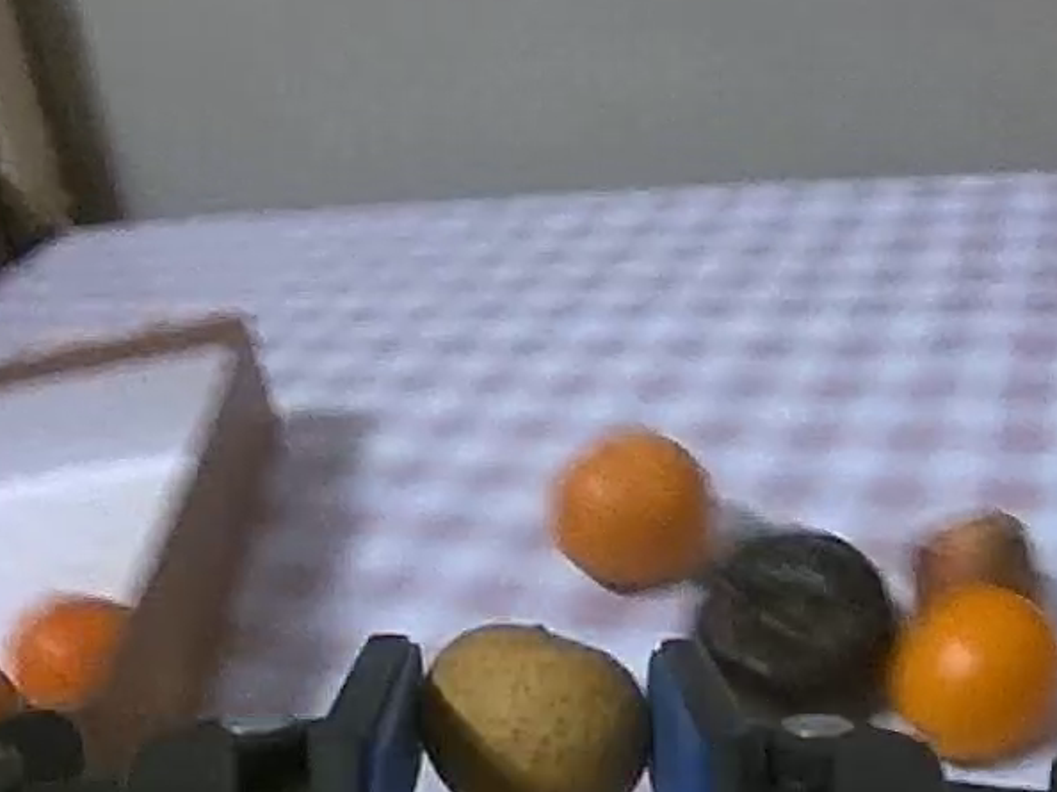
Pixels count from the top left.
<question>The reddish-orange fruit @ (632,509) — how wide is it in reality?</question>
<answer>4 cm.</answer>
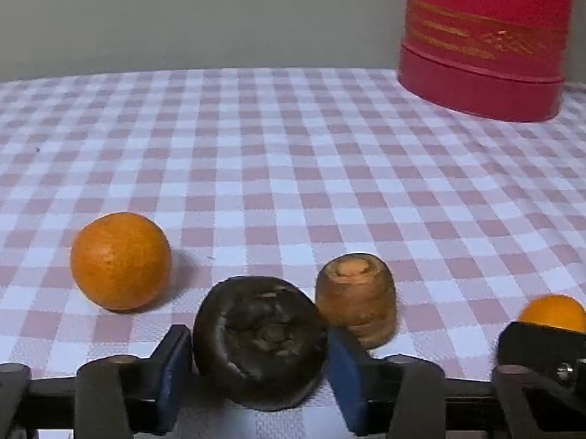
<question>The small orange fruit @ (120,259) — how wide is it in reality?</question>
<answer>4 cm.</answer>
